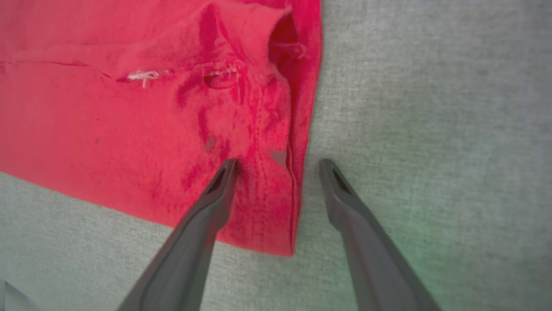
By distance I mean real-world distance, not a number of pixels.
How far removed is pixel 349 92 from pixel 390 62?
0.020 metres

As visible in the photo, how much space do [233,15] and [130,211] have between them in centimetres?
12.1

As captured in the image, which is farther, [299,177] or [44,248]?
[44,248]

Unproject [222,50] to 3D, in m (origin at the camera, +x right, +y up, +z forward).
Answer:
(-0.024, 0.046, 0.095)

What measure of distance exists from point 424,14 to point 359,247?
0.302ft

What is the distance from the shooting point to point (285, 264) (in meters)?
0.101

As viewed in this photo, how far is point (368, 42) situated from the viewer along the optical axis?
0.283 ft

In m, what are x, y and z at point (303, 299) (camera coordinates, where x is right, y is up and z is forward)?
(0.014, -0.071, 0.100)

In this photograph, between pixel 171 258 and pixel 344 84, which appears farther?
pixel 344 84

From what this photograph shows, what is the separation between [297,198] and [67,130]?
154 millimetres

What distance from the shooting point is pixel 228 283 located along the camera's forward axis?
0.111 meters

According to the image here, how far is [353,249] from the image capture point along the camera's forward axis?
0.223ft

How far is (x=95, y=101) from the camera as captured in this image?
12.5cm

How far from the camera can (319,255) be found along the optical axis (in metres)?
0.096

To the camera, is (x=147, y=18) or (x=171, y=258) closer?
(x=171, y=258)

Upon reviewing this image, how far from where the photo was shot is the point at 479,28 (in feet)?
0.250

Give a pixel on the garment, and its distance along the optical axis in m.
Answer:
[129,117], 0.118 m

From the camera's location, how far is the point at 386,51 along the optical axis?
8.5cm
